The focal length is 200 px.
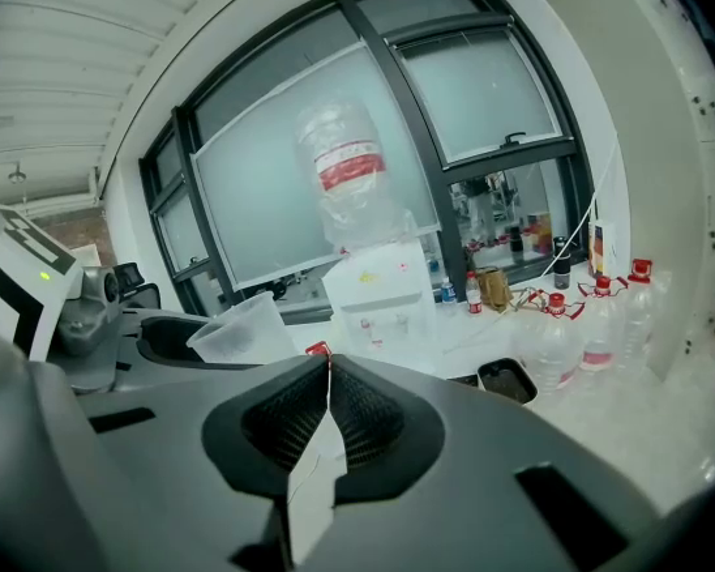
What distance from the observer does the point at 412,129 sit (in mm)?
794

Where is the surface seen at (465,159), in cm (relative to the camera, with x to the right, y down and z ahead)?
(55.3, -60.6, 81.4)

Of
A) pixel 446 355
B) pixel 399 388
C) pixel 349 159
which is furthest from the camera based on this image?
pixel 446 355

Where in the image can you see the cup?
(239,329)

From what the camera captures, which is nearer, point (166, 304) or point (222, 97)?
point (222, 97)

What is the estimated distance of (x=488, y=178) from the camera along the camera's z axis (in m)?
1.046

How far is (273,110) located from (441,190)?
3.805ft

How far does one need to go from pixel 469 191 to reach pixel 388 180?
0.884 metres

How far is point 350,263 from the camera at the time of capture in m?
0.584

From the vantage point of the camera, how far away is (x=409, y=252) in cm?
52.1

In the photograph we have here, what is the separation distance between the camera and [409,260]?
0.492 metres

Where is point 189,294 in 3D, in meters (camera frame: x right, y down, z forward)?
(-1.892, 0.147, 1.797)

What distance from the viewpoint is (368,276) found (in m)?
0.533

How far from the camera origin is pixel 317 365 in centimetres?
9.7

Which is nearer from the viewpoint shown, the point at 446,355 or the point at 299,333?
the point at 446,355

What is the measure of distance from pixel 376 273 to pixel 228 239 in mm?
1404

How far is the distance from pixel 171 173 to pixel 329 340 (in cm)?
218.9

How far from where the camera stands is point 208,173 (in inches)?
46.18
